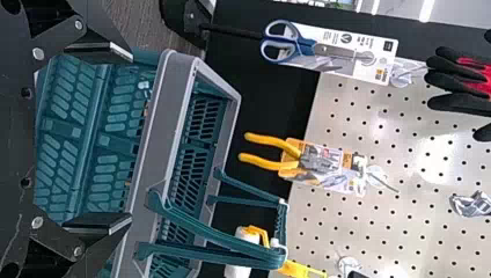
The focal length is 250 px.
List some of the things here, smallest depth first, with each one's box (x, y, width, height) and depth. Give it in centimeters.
- teal plastic shopping basket: [35, 51, 252, 227]; 22.9 cm
- red black glove: [425, 46, 66, 95]; 32.9 cm
- blue handled scissors: [261, 20, 112, 44]; 39.7 cm

